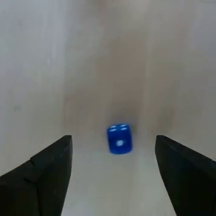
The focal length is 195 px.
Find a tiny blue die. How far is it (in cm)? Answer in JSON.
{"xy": [119, 139], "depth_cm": 11.9}
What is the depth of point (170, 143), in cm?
9.4
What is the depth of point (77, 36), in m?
0.111
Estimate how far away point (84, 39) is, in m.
0.111
